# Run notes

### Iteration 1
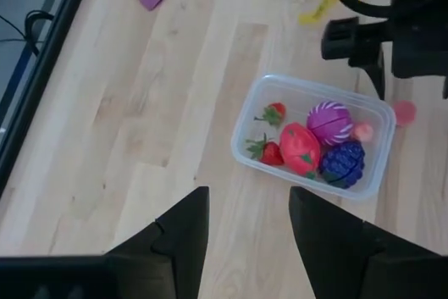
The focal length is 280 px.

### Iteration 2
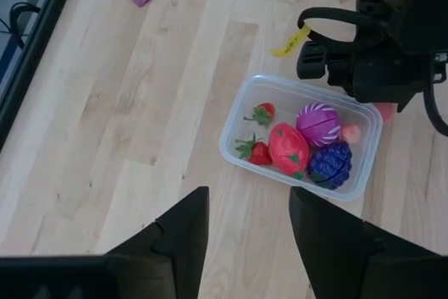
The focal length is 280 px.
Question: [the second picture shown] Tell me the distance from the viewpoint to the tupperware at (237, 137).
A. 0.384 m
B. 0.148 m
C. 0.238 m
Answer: A.

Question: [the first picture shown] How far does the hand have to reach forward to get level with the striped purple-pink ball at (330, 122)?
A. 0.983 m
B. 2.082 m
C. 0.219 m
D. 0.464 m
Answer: C.

